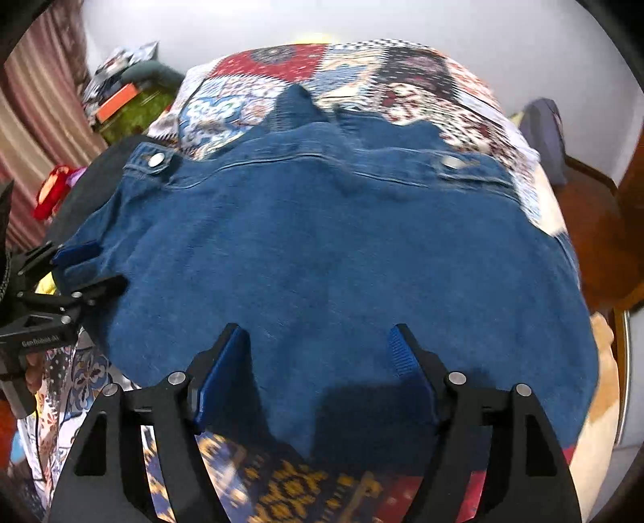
Am I right that pixel <404, 432> is closer to the camera than pixel <169, 95>, or not?
Yes
Please tell me whether pixel <446, 115> or pixel <346, 274> is farther from the camera.
pixel <446, 115>
Find the real distance, not the image one, between pixel <404, 432> and pixel <503, 241>. Measure in centimeters. Leave out the unit.
13.7
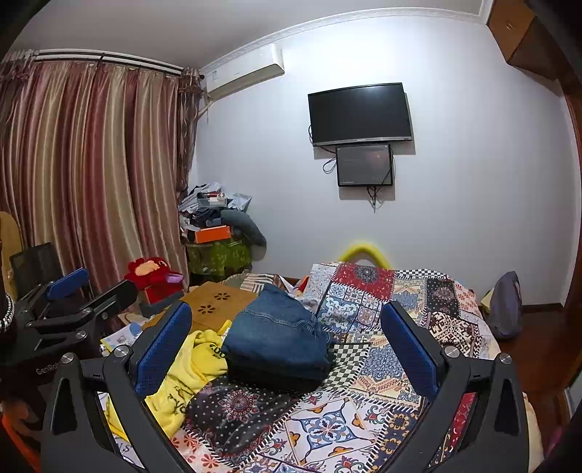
Am I right that pixel <197, 174> is closer to the camera than pixel <362, 364>, or not?
No
Please tell me whether pixel <210, 275> or pixel <431, 238> is farther from the camera.
pixel <210, 275>
Find the real distance, not the image one, between pixel <431, 238> and pixel <346, 157>. Measure in centimeters. Leave out the unit.
82.6
